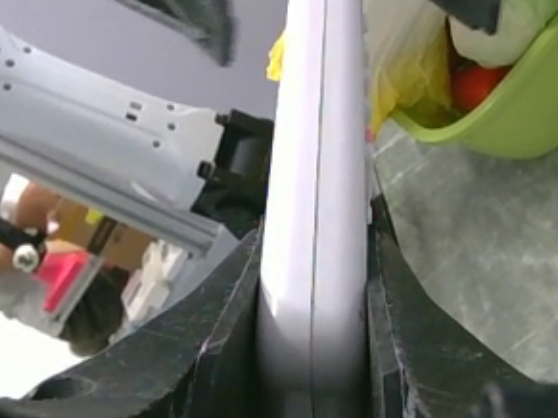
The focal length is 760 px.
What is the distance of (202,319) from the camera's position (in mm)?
100

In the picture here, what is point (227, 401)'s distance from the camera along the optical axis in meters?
0.101

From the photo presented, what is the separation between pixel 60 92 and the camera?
0.547 m

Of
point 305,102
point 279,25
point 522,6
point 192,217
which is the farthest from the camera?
point 192,217

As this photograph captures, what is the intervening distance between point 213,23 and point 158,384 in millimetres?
141

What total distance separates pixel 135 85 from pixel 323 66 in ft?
2.500

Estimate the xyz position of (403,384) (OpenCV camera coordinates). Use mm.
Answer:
(13, 18, 80)

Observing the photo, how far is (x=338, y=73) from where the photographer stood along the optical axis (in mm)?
146

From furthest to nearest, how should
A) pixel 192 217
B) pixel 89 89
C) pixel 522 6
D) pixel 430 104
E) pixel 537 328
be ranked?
pixel 192 217 → pixel 89 89 → pixel 430 104 → pixel 537 328 → pixel 522 6

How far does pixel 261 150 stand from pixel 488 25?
1.218ft

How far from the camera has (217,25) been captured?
19.9cm

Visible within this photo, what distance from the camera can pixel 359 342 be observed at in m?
0.112

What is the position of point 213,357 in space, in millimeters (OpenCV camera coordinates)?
(-7, 17, 91)

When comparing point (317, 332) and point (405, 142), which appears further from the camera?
point (405, 142)

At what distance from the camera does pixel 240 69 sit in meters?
0.874

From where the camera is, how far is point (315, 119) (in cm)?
13.8

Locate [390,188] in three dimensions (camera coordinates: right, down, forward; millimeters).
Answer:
(95, -18, 639)

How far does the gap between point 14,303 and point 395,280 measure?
1671mm

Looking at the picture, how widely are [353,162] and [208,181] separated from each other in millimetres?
435

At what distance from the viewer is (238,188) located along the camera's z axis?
565 millimetres

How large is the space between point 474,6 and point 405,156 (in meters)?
0.417

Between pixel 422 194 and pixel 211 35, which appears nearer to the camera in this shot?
pixel 211 35

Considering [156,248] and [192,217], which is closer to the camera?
[192,217]
